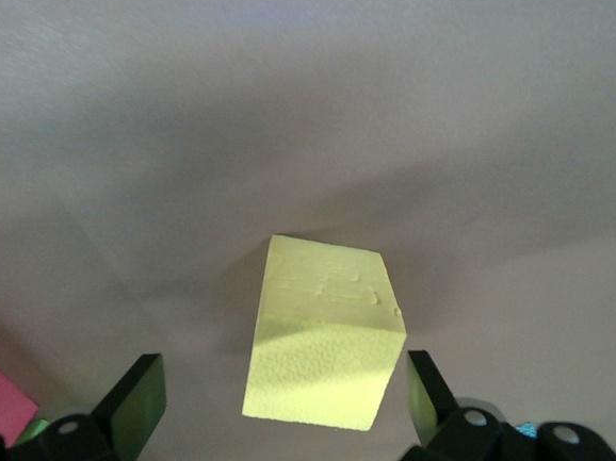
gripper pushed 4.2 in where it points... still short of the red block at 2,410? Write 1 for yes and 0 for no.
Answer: 0
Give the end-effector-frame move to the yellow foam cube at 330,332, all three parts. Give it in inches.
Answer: Right 0.7 in, up 0.4 in, back 0.1 in.
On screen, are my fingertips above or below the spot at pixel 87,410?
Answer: Above.
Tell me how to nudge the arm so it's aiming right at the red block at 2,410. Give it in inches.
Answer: Left 7.2 in, down 3.0 in.
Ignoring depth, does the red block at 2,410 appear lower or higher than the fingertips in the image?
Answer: Lower.
